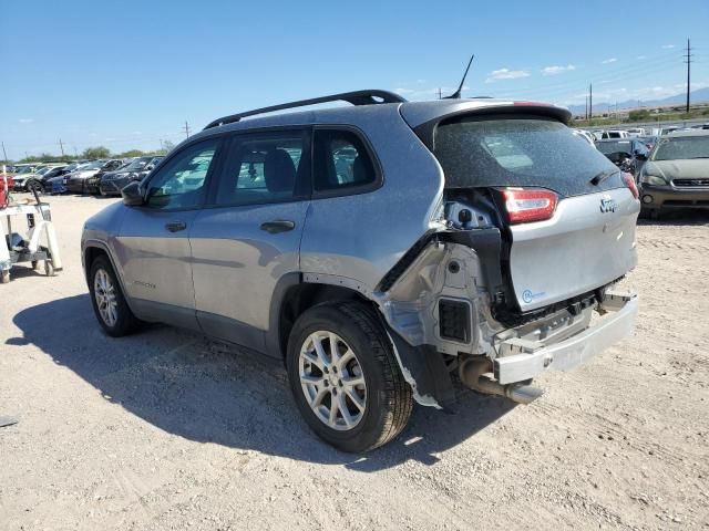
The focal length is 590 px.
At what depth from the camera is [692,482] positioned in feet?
9.53

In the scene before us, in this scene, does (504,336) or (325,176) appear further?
(325,176)

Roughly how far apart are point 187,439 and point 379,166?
2047 mm

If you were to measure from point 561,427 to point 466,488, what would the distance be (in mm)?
874

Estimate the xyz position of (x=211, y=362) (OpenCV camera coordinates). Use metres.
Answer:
(-1.18, 0.80, 4.84)

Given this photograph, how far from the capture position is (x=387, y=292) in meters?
3.03

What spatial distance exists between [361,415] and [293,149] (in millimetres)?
1693

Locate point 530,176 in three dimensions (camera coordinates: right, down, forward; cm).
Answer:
(89, -45, 298)

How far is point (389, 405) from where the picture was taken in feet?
10.1

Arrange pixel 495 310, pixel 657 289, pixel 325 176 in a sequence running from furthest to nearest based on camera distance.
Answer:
pixel 657 289, pixel 325 176, pixel 495 310

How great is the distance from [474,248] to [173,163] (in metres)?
2.92

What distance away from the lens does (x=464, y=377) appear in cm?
317

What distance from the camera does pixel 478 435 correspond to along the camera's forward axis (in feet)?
11.4

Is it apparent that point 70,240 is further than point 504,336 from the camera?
Yes

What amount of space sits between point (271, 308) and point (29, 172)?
46.3 m

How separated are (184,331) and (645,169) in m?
9.21

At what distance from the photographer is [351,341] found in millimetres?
3139

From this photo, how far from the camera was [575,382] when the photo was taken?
13.5 ft

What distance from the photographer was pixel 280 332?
3.74m

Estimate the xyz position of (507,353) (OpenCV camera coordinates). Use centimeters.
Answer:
(76, 44, 291)

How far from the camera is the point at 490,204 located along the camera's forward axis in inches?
111

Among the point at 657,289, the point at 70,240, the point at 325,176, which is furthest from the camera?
the point at 70,240

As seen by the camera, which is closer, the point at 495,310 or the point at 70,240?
the point at 495,310
